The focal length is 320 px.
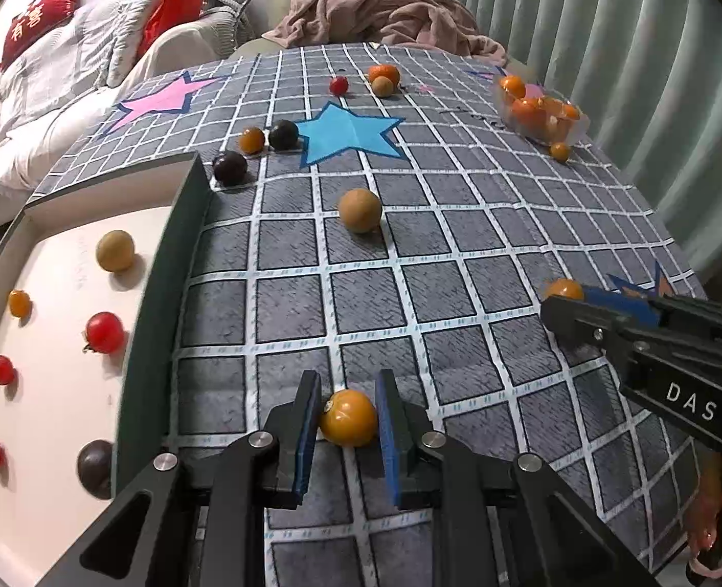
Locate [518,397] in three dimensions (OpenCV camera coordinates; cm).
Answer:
(7.6, 4.9, 13.2)

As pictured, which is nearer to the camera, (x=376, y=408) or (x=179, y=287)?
(x=376, y=408)

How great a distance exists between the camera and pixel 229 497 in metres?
0.053

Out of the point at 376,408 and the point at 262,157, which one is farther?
the point at 262,157

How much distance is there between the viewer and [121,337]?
4.89 inches

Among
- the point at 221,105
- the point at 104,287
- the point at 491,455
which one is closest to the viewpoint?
the point at 491,455

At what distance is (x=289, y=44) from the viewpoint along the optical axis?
648 millimetres

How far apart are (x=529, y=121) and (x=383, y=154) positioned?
0.183 metres

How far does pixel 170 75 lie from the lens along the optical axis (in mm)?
412

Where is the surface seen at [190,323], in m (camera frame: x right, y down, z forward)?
(-0.086, 0.015, 0.143)

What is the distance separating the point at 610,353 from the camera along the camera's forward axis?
3.73 inches

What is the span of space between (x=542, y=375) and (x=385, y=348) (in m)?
0.083

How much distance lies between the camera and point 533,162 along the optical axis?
258 millimetres

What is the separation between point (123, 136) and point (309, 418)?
15.92 inches

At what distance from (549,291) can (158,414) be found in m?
0.200

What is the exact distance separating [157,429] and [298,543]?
0.076 m

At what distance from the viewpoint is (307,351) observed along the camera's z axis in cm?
14.1

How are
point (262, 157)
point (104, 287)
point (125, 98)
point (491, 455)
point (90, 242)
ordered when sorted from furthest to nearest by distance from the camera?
point (125, 98)
point (262, 157)
point (90, 242)
point (104, 287)
point (491, 455)

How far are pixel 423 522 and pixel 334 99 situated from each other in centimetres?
37.3

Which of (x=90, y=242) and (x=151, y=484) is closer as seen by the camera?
(x=151, y=484)

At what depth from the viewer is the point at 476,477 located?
2.43 inches

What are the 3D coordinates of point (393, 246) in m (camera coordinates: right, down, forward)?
(0.019, -0.027, 0.180)

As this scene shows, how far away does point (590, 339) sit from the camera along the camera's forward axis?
0.114 metres
